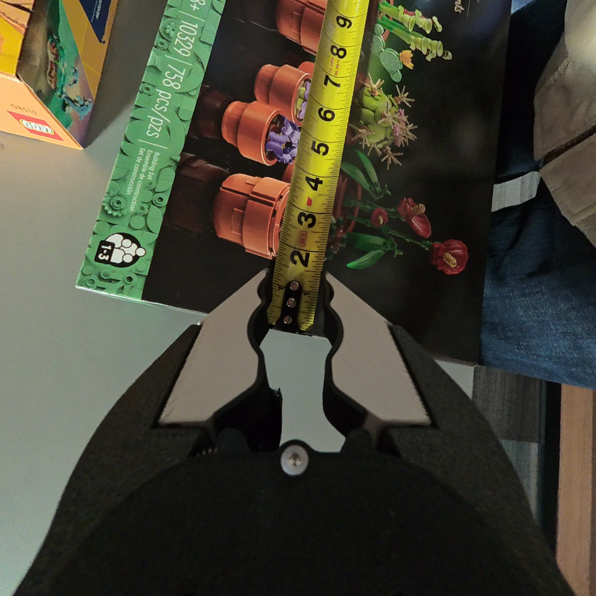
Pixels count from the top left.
### Say the depth of point (584, 348). Measure in mm.
Maybe 194 mm.

### For this image, is point (584, 36) less than 70 mm away from the camera?
no

### Estimate depth: point (309, 508). Measure in mm.
It's roughly 45 mm from the lens.

### Report the depth value at point (588, 569). Measure in mm.
The depth is 1046 mm.

### Range to point (300, 254), in mm?
Point (300, 254) sits about 147 mm away.

### Camera-to-point (147, 152) range, in mm?
I'd estimate 140 mm.

### Please tell me the depth of point (187, 92) as seen from the camera. Measure in mm.
149 mm.

